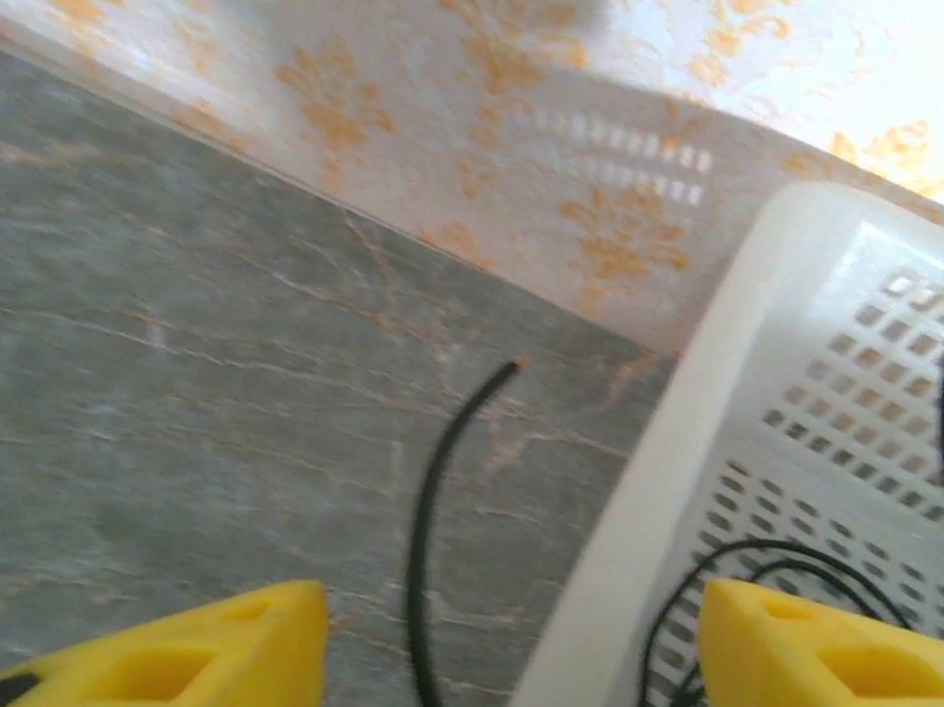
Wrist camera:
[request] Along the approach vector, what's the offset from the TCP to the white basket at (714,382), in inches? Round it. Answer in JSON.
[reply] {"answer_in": 2}
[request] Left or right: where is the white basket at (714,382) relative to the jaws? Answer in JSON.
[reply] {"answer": "right"}
